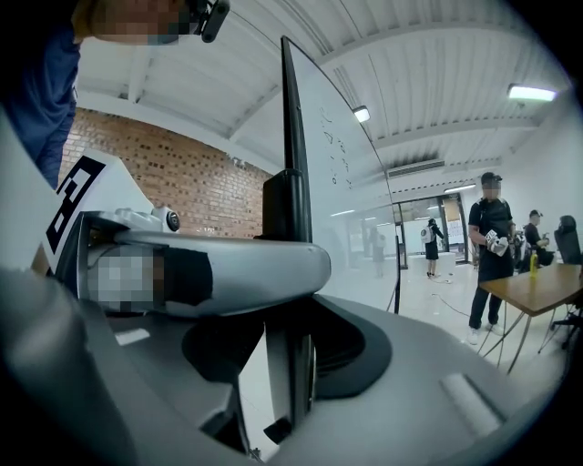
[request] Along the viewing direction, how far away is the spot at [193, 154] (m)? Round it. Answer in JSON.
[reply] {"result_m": 1.17}
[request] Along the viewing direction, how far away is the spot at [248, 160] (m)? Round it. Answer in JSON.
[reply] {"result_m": 1.77}
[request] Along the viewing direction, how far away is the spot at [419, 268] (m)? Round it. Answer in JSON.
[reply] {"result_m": 2.82}
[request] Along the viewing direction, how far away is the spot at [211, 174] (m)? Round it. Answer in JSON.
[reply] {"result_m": 1.34}
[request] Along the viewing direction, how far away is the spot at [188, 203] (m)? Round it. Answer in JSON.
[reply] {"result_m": 1.13}
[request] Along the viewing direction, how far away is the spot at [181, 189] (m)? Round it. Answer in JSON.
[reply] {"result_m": 1.09}
